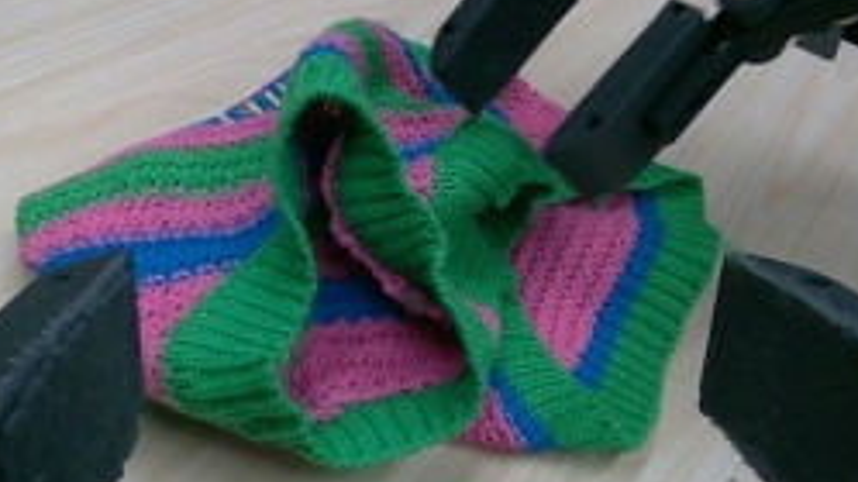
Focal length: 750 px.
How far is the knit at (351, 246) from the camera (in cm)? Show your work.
Real size ≈ 15.7 cm
Edge pixels: (117, 155), (662, 368)
Size in pixels = √((662 − 117)² + (368 − 155)²) = 585 px
Depth = focal length × real size ÷ size in pixels = 750 × 15.7 ÷ 585 = 20.1 cm
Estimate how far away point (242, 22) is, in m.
0.308
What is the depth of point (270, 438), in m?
0.153
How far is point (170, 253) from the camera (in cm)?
17.7
